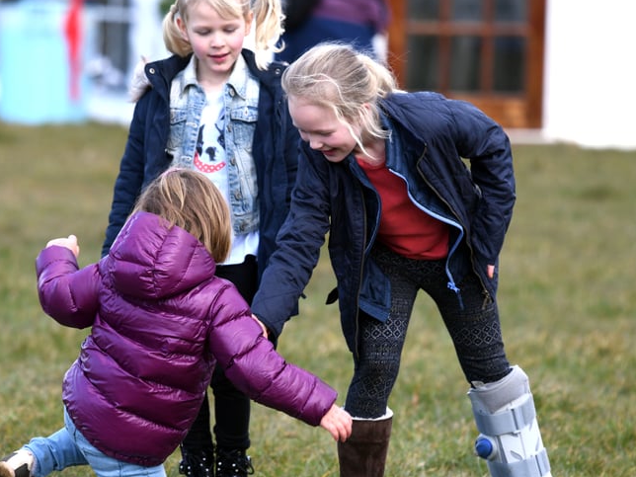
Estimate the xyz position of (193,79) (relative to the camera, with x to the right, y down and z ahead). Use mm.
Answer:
(-344, -438, 7163)

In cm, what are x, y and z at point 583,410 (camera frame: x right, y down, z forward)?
(94, 61, 928)

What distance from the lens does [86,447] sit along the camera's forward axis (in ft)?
21.2

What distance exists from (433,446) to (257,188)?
1549 mm

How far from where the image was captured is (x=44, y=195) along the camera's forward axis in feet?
61.8

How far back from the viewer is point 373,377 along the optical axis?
22.2ft

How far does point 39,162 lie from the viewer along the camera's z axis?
21.9 metres

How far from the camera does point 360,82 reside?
6372 mm

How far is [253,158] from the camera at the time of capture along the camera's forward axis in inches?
281

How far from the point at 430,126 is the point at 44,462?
1307mm

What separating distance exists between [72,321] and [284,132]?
0.95m

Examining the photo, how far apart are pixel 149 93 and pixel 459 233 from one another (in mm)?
1100

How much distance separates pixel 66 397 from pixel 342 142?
946 mm

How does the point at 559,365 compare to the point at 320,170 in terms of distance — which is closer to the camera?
the point at 320,170

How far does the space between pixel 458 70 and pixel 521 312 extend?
14.5 metres

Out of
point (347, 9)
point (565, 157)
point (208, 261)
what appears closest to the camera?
point (208, 261)

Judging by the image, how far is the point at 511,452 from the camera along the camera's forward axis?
23.1 ft

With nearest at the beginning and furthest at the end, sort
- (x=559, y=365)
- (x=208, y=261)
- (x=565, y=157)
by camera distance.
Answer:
(x=208, y=261), (x=559, y=365), (x=565, y=157)

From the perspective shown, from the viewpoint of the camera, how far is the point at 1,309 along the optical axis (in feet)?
38.0

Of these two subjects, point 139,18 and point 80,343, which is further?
point 139,18

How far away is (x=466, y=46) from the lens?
26726mm

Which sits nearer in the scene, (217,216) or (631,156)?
(217,216)

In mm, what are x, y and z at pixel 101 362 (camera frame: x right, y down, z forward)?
(-526, 302, 6308)
